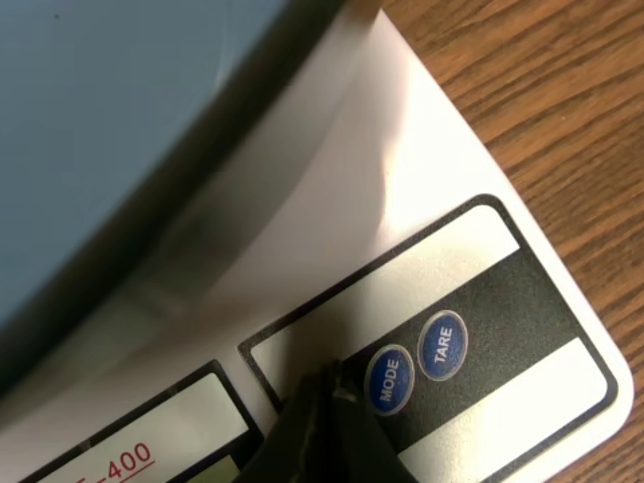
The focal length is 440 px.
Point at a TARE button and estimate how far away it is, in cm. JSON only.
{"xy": [443, 341], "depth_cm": 9.8}
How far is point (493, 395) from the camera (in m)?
0.097
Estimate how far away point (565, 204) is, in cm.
12.0
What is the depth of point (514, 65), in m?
0.129
